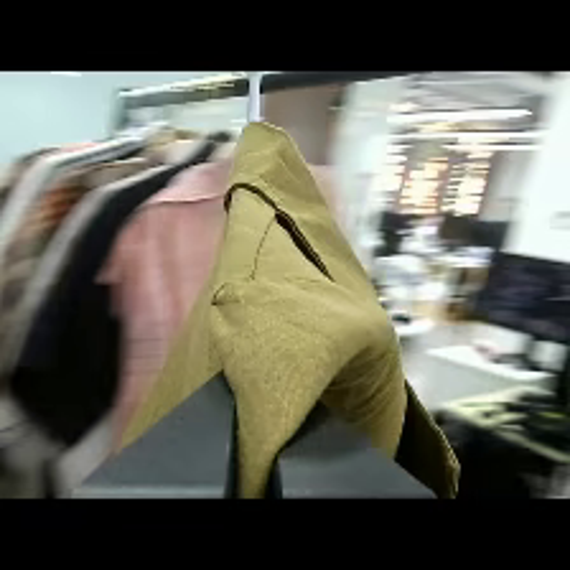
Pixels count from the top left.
estimated depth of the spot at pixel (166, 212)	583 millimeters
depth to the spot at pixel (204, 151)	652 millimeters
the spot at pixel (204, 151) to the spot at pixel (166, 212) dist	112 millimeters
